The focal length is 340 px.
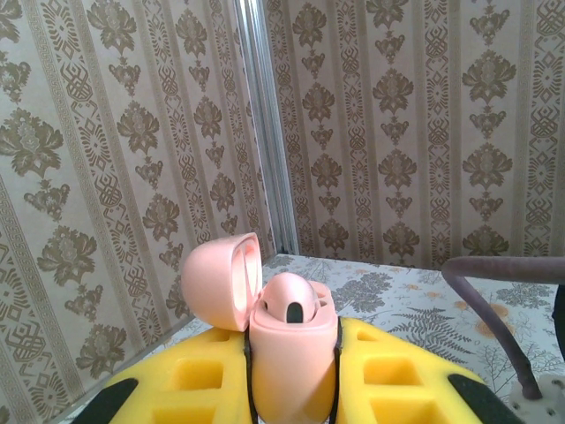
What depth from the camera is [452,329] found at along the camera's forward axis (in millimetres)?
422

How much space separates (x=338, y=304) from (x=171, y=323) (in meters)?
0.27

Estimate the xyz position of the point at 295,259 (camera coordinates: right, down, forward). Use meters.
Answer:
(0.019, 0.093, 0.689)

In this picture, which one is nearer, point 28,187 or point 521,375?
point 521,375

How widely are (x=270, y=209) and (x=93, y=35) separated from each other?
44.8 cm

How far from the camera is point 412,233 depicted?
2.102 feet

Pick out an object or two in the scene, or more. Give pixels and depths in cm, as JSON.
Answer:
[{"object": "open charging case", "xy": [287, 319], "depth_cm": 7.3}]

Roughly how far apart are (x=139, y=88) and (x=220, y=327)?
1.626ft

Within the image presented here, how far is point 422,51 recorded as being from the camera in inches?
21.20

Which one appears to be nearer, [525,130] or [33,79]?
[33,79]

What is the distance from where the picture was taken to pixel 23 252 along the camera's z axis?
0.37 meters

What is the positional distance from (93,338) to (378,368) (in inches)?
18.75

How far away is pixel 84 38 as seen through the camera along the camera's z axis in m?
0.42

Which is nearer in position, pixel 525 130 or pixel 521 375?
pixel 521 375

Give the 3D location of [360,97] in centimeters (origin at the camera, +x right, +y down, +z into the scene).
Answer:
(13.4, -20.5, 61.2)

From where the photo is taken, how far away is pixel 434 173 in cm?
58.6

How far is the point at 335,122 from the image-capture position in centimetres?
65.2

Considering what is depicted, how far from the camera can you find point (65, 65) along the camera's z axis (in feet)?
1.33
